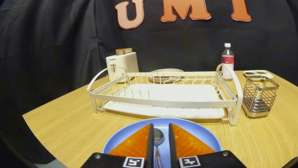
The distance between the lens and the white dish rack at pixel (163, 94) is 43.0 cm.
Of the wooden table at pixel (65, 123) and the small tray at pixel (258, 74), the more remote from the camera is the small tray.
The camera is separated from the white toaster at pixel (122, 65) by 61.1 cm.
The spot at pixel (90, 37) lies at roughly 93.8 cm from the camera.
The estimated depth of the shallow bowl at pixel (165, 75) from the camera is 49.5 cm.
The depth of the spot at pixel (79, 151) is 18.9 cm.
